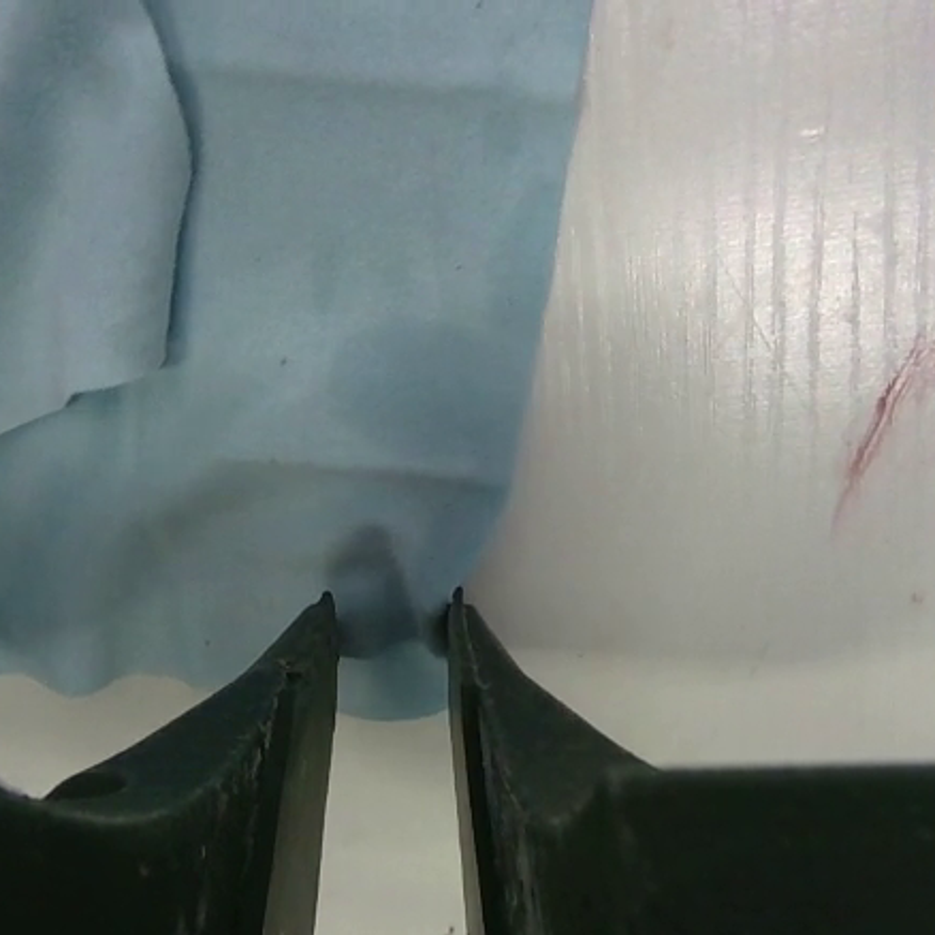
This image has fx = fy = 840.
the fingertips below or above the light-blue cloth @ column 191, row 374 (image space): Below.
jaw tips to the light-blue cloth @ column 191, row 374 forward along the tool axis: 2 centimeters.
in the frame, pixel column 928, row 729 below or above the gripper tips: Below.
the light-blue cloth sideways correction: 3 centimeters left.
